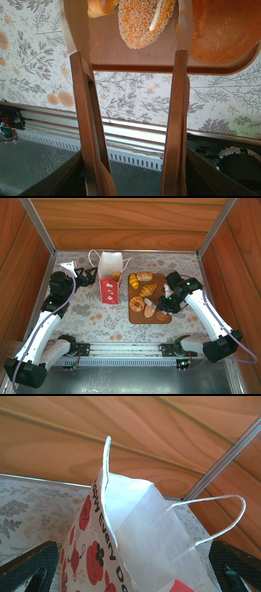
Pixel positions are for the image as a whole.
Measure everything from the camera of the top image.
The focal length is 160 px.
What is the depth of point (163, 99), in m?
0.276
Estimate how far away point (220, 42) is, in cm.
16.4
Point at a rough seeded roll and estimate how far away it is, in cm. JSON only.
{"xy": [142, 20], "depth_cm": 17.7}
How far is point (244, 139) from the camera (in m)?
0.264
